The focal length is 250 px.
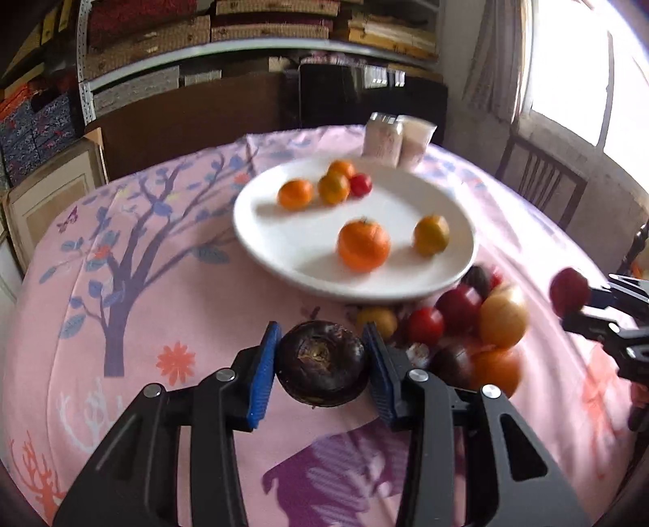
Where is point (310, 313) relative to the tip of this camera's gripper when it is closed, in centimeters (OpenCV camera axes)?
(-0.8, 0.1, 5.9)

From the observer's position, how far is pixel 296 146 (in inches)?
17.43

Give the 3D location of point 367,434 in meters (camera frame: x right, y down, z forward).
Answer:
(0.029, 0.104, 0.128)

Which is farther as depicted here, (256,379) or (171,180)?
(171,180)

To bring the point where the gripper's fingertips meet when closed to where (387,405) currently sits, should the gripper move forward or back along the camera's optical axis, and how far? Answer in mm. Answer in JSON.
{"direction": "back", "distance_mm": 61}

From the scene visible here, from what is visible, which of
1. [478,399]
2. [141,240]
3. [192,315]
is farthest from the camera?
[141,240]

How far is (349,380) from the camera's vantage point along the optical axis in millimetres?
94

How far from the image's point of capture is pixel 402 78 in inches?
37.81

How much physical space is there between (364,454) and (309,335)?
0.090m

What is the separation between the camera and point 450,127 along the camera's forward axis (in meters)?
1.272

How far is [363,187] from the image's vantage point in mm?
296

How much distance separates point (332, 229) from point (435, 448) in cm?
23.1

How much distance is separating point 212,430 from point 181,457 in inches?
4.33

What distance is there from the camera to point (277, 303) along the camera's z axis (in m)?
0.194

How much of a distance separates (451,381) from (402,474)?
2.65 inches

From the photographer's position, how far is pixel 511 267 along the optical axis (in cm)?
23.9

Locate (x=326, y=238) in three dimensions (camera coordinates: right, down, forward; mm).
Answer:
(6, -29, 250)

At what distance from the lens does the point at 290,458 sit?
4.56 inches

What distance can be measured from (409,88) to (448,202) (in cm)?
118.4

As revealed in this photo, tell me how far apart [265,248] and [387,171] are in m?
0.220

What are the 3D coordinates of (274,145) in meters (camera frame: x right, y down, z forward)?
(-0.092, -0.239, 0.444)

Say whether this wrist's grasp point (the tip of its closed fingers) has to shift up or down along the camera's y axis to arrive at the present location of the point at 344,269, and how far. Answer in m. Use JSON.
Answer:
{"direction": "up", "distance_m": 0.033}

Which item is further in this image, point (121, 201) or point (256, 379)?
point (121, 201)

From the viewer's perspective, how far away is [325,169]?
0.329 metres

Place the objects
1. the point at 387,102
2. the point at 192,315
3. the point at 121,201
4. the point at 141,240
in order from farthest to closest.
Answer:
the point at 387,102
the point at 121,201
the point at 141,240
the point at 192,315

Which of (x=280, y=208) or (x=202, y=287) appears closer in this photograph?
(x=202, y=287)

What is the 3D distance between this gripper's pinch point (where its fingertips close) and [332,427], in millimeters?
65
